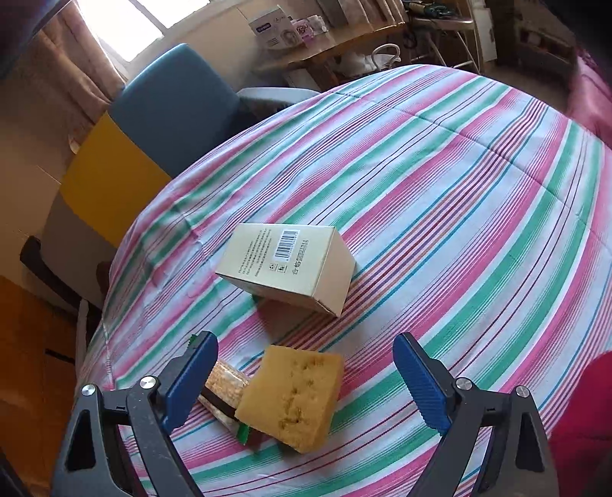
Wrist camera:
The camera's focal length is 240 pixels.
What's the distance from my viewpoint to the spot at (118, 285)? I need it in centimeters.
34.9cm
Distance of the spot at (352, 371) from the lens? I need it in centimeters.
15.3cm
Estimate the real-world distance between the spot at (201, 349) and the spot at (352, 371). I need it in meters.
0.107m
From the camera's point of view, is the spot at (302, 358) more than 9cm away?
yep
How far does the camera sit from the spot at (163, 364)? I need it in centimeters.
24.5cm
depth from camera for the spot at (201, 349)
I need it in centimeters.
9.4cm
